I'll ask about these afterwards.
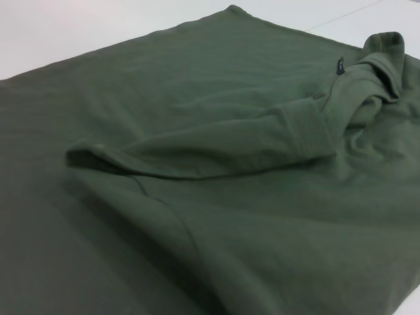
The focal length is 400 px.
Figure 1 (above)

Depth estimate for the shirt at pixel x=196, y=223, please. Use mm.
267

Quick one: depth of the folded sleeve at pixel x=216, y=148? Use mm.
327

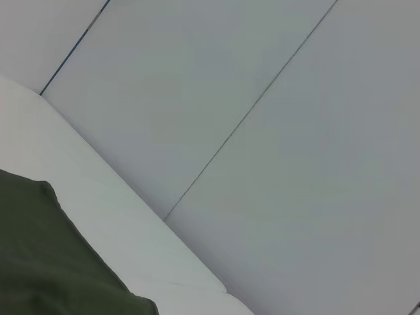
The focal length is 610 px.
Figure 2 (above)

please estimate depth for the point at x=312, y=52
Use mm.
1007

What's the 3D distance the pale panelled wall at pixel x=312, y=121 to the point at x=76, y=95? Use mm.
479

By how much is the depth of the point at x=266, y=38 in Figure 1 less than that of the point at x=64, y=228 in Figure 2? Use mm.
95

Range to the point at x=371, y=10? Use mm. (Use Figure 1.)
682

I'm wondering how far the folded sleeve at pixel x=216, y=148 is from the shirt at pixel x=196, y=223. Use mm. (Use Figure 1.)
81

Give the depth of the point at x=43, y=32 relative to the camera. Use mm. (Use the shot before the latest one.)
540

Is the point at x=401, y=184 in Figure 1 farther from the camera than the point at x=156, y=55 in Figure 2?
Nope

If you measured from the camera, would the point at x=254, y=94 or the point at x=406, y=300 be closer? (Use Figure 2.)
point at x=406, y=300

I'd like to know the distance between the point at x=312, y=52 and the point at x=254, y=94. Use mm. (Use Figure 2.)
115

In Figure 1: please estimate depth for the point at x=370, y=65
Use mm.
433

